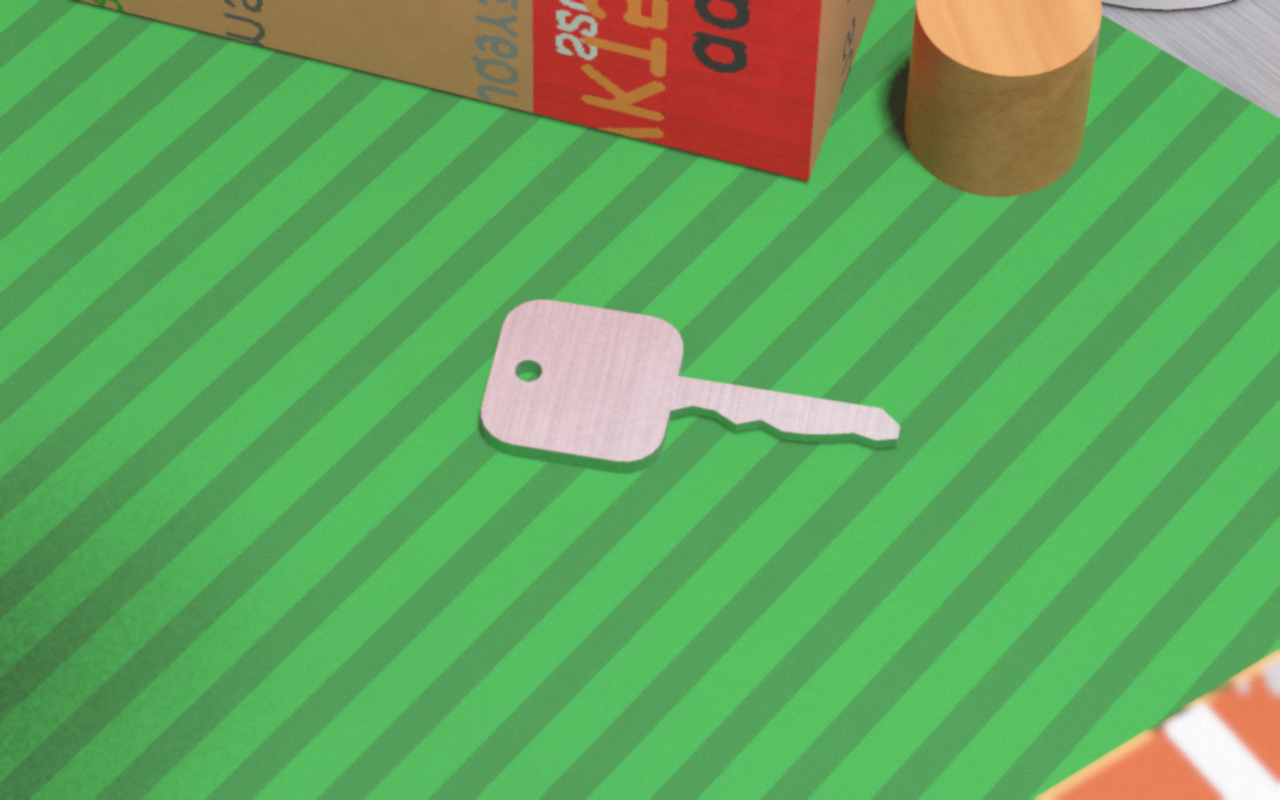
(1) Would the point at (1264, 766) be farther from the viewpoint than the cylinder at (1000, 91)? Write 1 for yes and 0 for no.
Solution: 0
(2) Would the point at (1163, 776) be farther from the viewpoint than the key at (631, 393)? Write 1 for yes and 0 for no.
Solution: 0
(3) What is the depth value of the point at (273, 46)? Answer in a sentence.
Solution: The camera is 27.5 in from the point at (273, 46).
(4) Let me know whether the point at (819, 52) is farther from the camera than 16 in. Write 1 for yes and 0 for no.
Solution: 1
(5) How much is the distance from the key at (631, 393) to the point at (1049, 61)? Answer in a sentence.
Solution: They're about 3.1 in apart.
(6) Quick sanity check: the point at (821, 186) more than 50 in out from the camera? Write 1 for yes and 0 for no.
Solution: 0
